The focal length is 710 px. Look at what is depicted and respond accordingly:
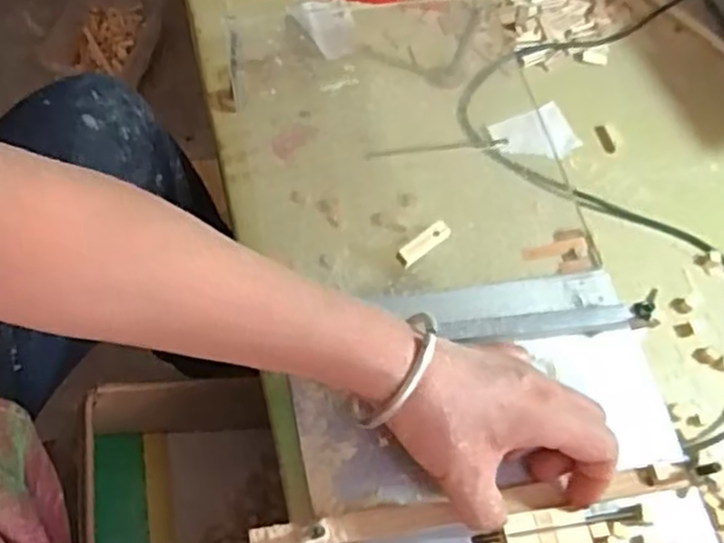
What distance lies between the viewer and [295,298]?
34.1cm

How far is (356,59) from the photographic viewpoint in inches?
26.22

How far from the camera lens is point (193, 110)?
1.327 meters

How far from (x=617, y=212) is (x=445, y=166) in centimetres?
19.5

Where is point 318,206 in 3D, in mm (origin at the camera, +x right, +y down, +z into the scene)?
(-40, -55, 600)

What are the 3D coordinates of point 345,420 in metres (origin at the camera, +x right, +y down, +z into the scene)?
(-0.013, 0.089, 0.435)

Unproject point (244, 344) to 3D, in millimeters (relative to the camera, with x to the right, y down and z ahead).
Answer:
(-59, 36, 346)

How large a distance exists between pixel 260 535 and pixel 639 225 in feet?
1.395

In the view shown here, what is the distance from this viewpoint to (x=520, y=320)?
1.546ft

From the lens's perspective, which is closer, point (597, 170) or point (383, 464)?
point (383, 464)

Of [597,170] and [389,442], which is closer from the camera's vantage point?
[389,442]

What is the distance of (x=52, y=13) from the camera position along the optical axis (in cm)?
142.2

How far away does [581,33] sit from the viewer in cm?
72.5

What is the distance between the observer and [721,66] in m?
0.730

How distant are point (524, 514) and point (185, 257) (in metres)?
0.245

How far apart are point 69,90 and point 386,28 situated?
0.316 metres

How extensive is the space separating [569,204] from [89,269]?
0.449 metres

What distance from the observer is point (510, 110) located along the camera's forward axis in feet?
2.224

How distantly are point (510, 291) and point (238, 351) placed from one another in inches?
8.36

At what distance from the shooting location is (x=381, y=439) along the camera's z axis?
0.434 meters
